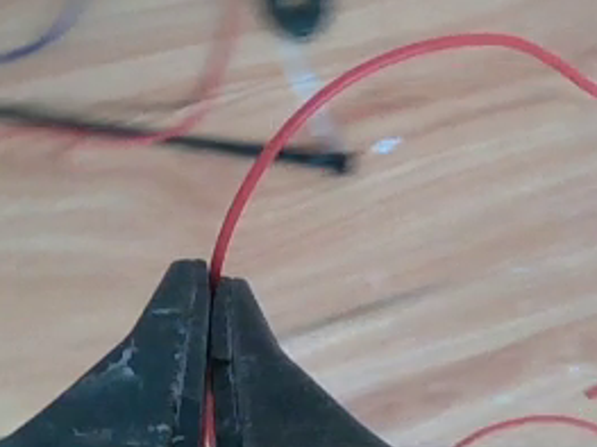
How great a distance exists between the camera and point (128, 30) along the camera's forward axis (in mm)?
285

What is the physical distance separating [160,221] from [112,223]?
0.01 meters

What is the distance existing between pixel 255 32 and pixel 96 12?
54 mm

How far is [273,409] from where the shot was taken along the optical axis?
0.295 ft

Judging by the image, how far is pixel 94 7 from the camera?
11.10 inches

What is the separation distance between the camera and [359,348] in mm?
305

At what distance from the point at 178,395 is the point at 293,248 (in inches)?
8.17

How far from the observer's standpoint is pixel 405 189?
12.36 inches

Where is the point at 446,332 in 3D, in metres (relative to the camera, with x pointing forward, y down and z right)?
(0.316, 0.037, 0.050)

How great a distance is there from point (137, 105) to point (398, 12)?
0.330ft

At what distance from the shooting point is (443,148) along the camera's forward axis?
320 millimetres

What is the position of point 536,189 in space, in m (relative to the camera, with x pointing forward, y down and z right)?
(0.331, -0.013, 0.086)

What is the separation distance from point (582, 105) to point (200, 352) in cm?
26.8

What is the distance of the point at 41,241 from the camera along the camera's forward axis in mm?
272

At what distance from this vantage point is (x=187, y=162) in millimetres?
289

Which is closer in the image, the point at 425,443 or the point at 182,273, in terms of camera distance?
the point at 182,273

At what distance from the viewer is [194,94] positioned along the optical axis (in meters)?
0.29

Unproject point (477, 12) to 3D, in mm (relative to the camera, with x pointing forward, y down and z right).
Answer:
(328, -77, 65)

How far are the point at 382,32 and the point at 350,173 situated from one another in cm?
5.2
